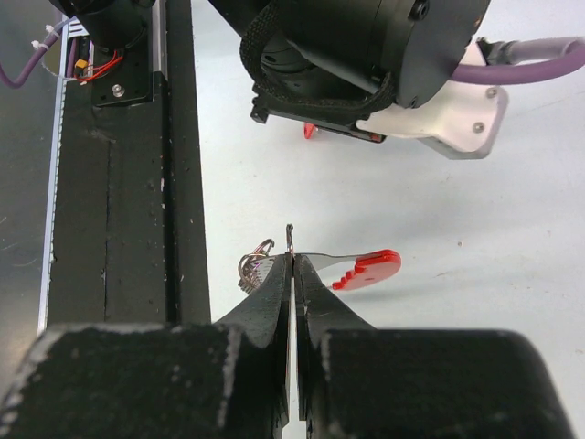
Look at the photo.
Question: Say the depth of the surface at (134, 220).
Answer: 37.0 cm.

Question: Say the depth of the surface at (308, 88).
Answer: 20.2 cm.

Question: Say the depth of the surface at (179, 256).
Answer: 36.8 cm.

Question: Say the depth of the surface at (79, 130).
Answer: 40.8 cm.

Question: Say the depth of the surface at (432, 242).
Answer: 34.7 cm.

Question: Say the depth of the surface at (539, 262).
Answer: 33.6 cm.

